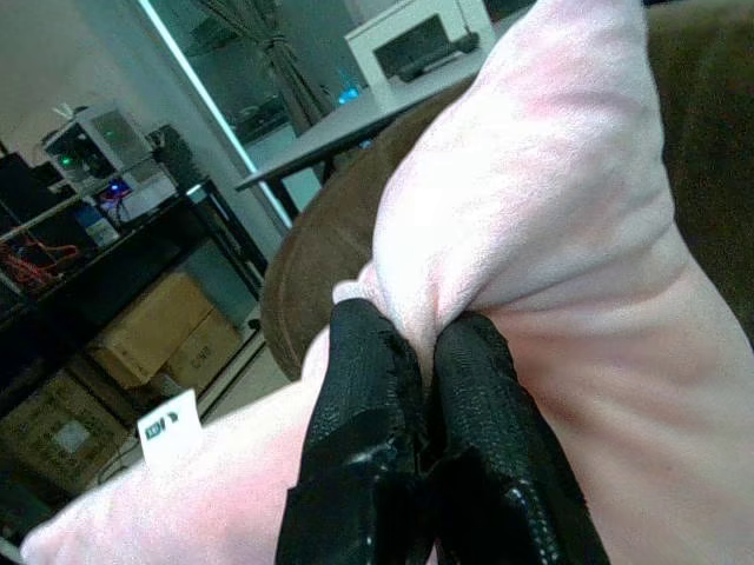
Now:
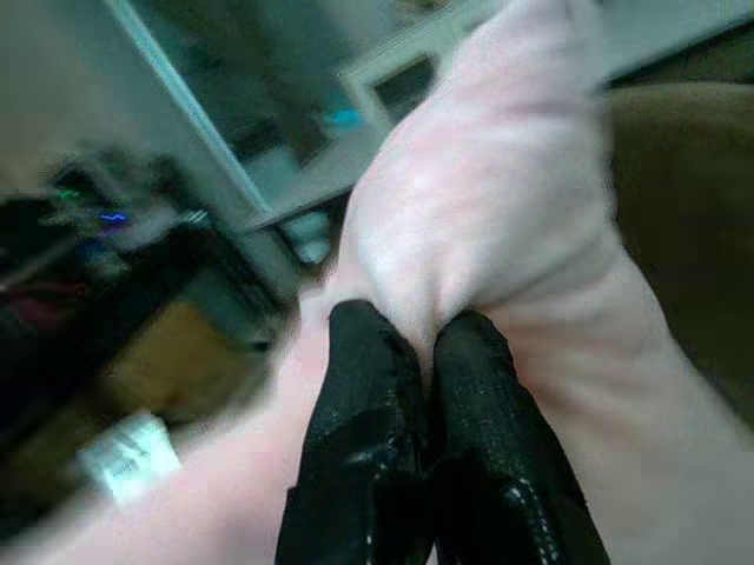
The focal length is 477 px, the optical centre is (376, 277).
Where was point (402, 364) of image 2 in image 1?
on the gripper
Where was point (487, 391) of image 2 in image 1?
on the gripper
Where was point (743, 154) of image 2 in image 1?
out of view
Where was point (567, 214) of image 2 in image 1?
moved
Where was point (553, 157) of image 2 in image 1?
moved
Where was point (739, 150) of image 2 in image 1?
out of view
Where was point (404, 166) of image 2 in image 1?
moved
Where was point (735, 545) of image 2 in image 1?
out of view
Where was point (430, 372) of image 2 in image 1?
on the gripper
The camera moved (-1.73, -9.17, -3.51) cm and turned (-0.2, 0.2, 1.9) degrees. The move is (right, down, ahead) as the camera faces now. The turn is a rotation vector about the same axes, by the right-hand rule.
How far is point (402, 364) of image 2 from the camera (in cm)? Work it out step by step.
Same point in image 1: it moves with the camera, so can't triangulate
Depth by eye: about 6.9 cm
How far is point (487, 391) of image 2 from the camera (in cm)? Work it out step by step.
Same point in image 1: it moves with the camera, so can't triangulate
Depth by eye: about 6.7 cm
